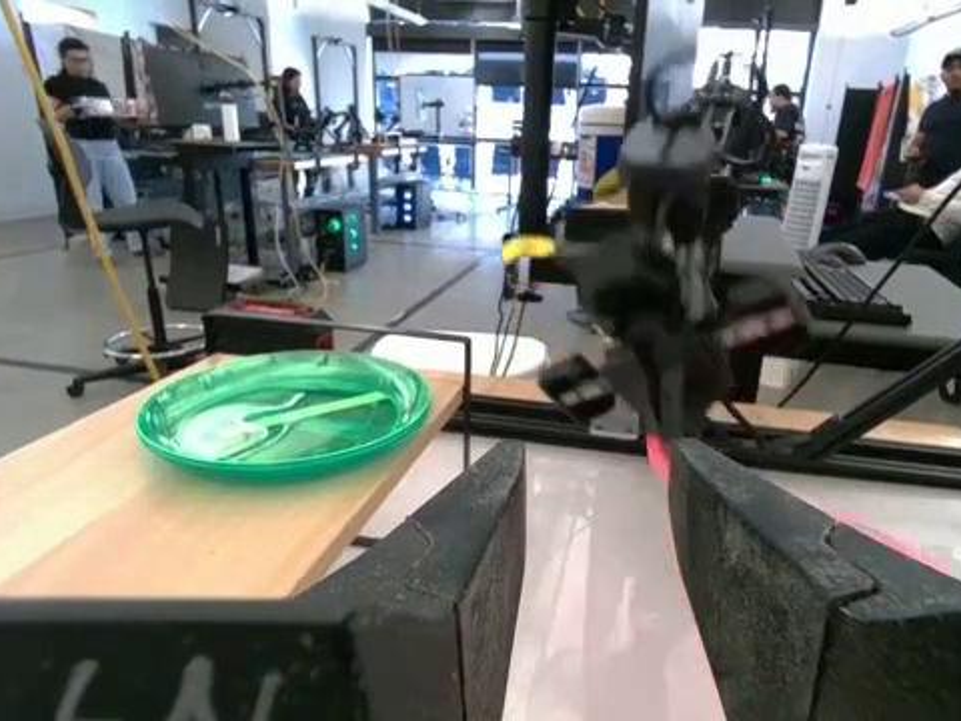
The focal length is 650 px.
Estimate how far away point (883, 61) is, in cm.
442.0
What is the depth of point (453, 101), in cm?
455.5
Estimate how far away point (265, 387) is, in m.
0.40
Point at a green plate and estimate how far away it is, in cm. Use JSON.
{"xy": [285, 409], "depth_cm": 38.0}
